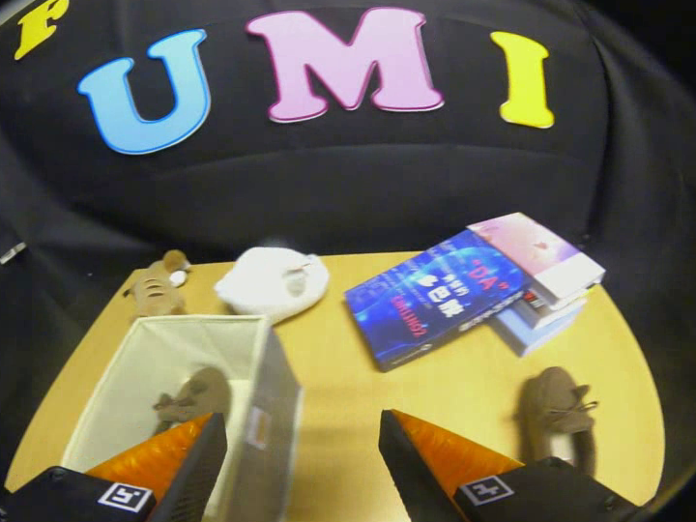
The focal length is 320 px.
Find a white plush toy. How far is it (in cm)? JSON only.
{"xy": [275, 282], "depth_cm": 49.6}
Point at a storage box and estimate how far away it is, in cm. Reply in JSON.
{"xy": [172, 345], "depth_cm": 41.2}
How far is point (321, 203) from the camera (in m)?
0.709
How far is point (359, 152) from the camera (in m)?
0.614
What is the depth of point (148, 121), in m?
0.570
